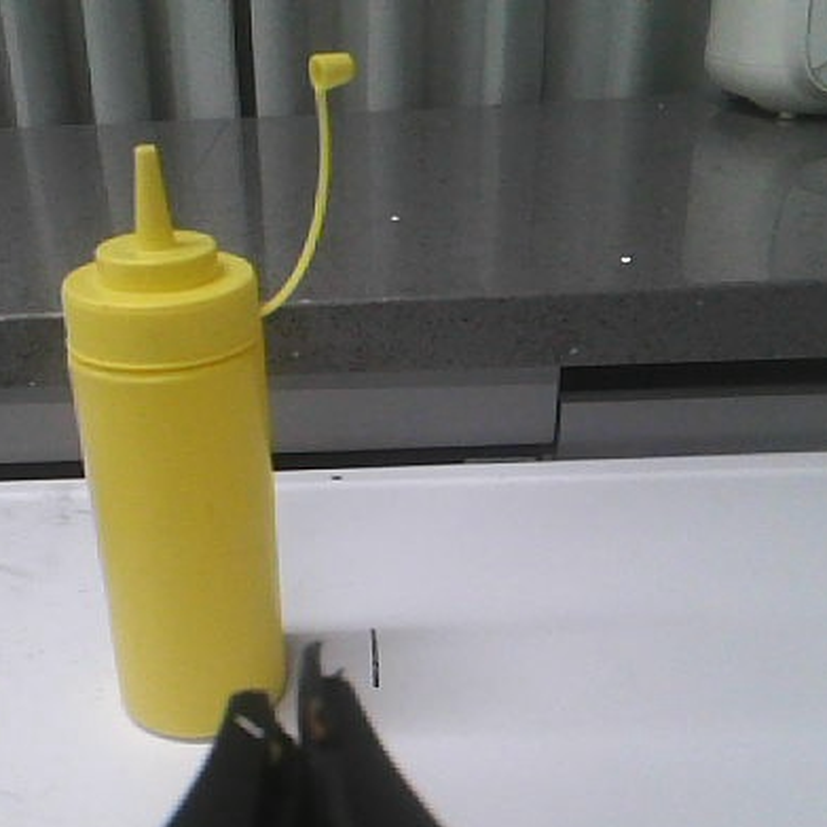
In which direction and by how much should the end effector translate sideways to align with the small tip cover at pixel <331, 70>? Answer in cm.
Right by 1.2 centimetres

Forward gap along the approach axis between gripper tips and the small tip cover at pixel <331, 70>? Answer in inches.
9.8 inches

